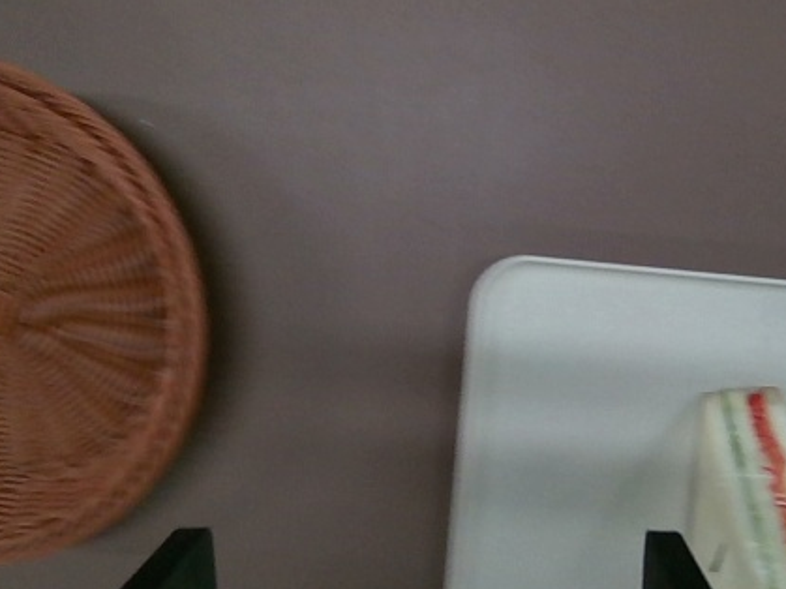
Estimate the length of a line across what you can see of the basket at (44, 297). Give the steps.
Real span: about 26.8 cm
Edges: (45, 83), (45, 552)
Span in pixels = 552 - 83 = 469 px
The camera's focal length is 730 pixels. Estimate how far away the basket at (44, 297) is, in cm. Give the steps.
Depth = focal length * real span / span in pixels = 730 * 26.8 / 469 = 41.7 cm
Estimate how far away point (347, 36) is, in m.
0.443
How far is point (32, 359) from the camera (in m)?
0.454
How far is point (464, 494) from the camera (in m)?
0.473
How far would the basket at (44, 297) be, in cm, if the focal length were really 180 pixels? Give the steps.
Depth = focal length * real span / span in pixels = 180 * 26.8 / 469 = 10.3 cm
